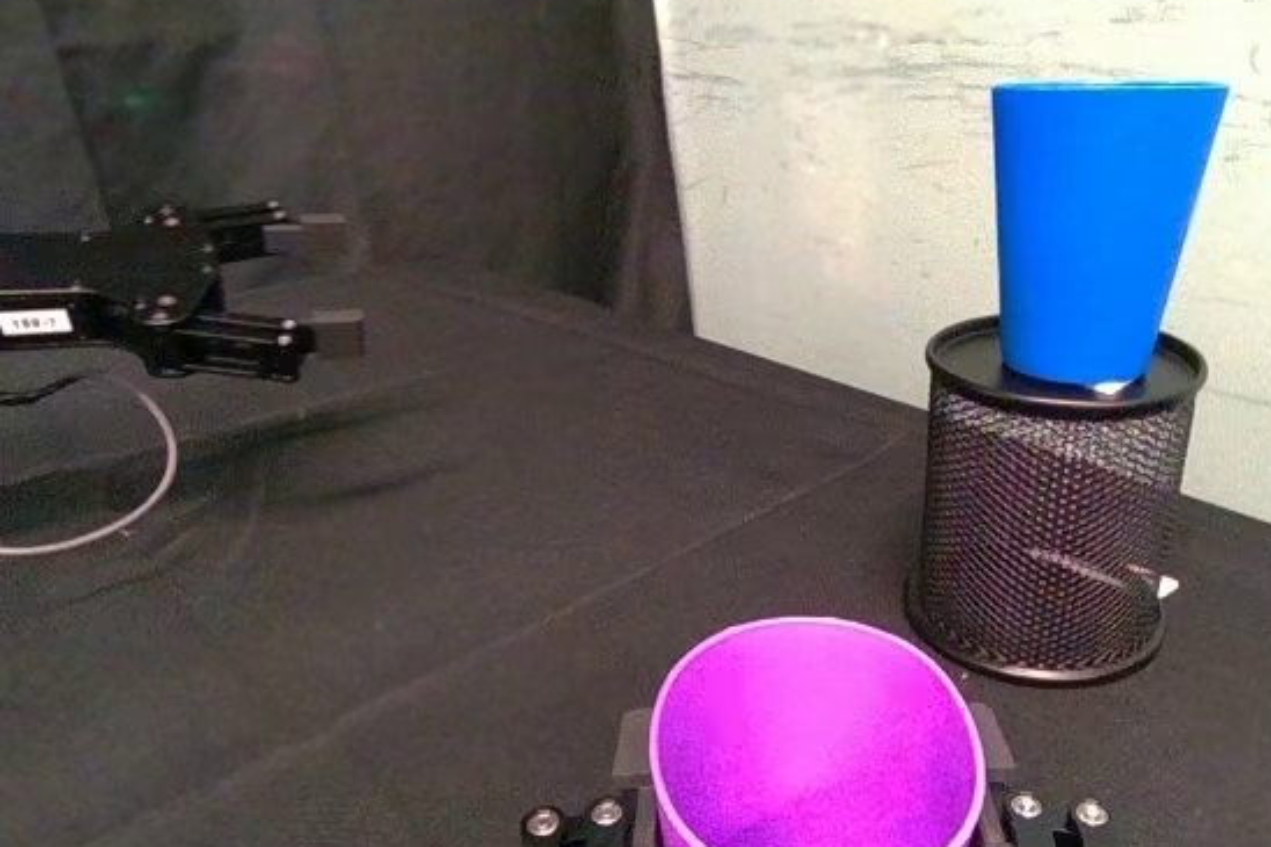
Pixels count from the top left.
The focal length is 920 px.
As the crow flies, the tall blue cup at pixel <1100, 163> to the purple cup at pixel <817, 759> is 16.8 cm.
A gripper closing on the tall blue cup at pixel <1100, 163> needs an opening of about 5.0 cm.
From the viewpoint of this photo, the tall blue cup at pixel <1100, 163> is 23.6 cm away.
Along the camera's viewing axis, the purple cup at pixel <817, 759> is 16.7 cm out.
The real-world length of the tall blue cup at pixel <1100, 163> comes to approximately 8.2 cm.
